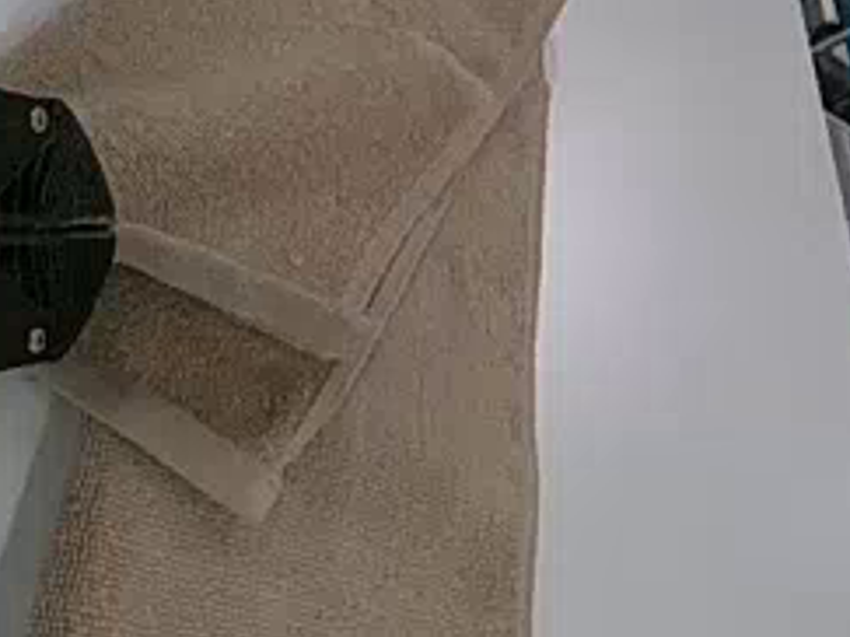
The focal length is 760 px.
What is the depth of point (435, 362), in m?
0.29
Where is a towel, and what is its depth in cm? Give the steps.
Position in the image: (288, 64)
Edges: (61, 17), (422, 258)
Span in the image = √((422 − 61)² + (258 − 17)²) = 434 px
True span ≈ 16.0 cm
Depth = focal length × true span / span in the image = 760 × 16.0 / 434 = 28.0 cm
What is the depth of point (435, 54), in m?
0.34
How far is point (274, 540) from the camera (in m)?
0.24
